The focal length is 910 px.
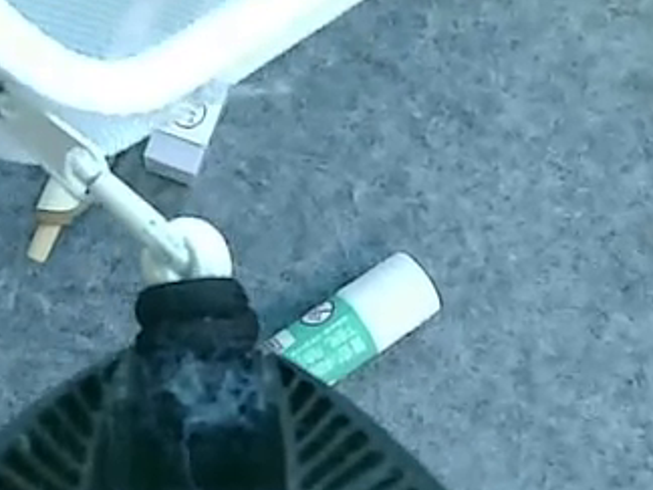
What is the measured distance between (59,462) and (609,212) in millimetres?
215

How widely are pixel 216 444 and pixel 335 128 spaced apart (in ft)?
0.549

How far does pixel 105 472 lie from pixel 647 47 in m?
0.238

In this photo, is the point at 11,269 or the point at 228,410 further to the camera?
the point at 11,269

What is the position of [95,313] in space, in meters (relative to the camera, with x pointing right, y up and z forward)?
(-0.065, -0.019, 0.251)

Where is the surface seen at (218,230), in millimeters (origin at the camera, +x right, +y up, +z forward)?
(-31, 4, 259)

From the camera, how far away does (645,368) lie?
0.275 m

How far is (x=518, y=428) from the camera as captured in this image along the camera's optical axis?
26.7cm

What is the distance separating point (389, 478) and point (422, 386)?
164 mm

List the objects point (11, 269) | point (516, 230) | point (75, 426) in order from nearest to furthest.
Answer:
point (75, 426) → point (11, 269) → point (516, 230)

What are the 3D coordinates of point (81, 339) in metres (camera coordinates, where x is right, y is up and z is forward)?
(-0.068, -0.026, 0.250)

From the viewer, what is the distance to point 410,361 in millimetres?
264

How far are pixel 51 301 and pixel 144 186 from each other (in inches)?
1.63

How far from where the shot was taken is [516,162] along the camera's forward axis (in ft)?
0.908

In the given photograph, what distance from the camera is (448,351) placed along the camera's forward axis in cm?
26.6

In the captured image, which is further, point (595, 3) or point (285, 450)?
point (595, 3)

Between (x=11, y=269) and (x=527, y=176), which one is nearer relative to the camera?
(x=11, y=269)

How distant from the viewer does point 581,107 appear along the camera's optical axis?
0.283 meters

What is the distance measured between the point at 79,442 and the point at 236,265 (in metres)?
0.156

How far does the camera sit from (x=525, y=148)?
27.8cm

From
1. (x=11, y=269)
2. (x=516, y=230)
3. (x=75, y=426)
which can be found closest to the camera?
(x=75, y=426)

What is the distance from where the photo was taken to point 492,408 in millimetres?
266

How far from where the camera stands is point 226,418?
0.370 ft
